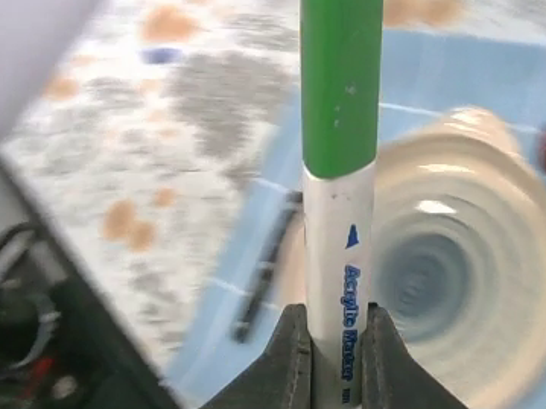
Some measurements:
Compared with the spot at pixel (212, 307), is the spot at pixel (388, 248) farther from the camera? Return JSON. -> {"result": false}
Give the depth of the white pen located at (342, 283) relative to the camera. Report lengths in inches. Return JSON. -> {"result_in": 4.4}
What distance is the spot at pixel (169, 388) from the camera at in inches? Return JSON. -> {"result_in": 17.5}
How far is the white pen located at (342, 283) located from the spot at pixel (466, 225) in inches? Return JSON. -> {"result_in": 10.1}
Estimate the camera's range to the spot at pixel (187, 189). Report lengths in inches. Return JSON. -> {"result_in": 20.6}
